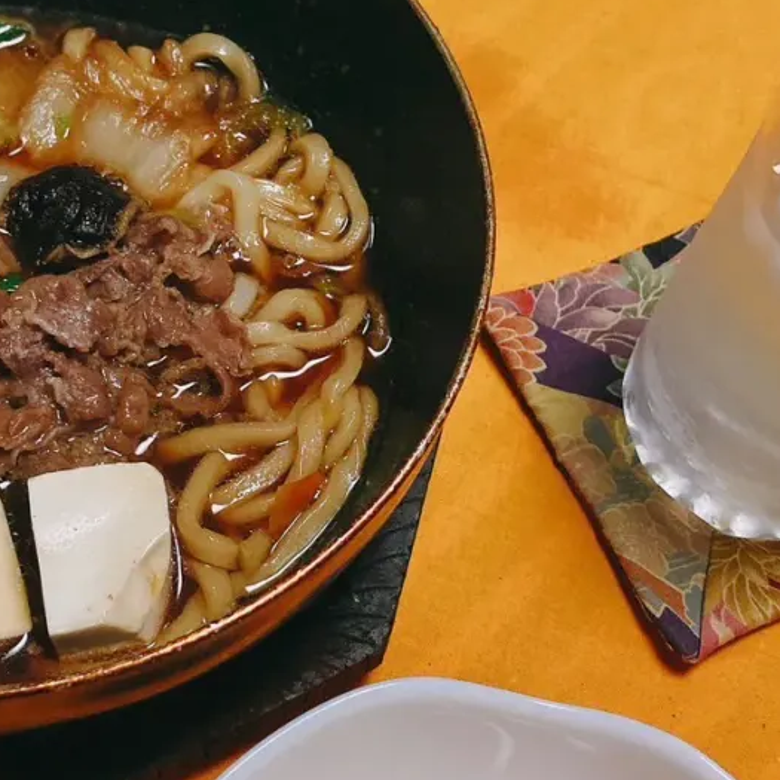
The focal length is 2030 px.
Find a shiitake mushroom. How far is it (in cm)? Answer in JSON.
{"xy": [64, 216], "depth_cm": 47.0}
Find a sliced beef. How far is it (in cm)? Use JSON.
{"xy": [106, 354], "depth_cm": 45.0}
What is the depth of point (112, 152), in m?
0.493
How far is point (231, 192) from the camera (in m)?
0.485
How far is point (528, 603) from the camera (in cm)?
44.4
